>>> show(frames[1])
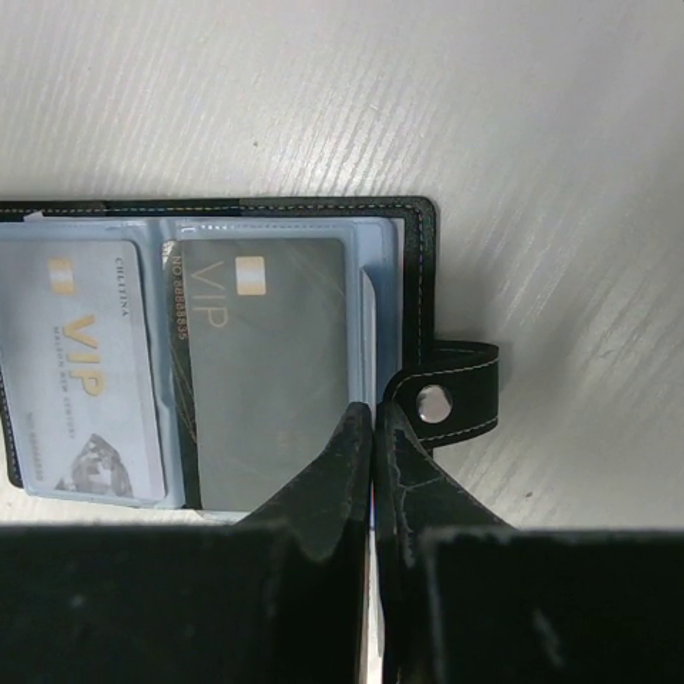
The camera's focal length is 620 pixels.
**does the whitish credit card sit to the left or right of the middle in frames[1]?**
left

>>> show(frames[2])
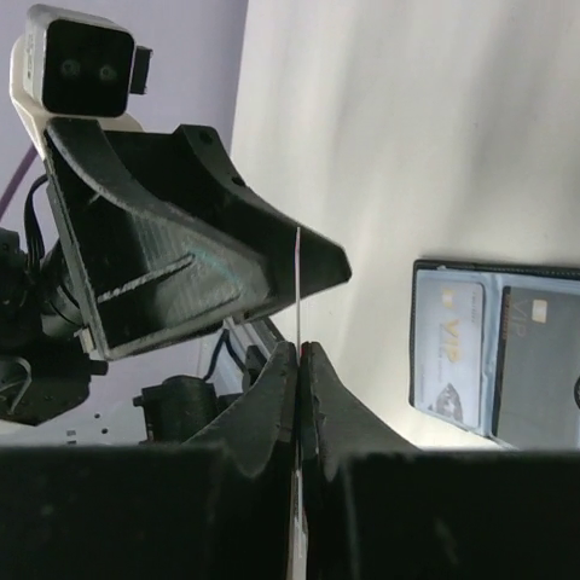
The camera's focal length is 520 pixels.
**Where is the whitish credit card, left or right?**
right

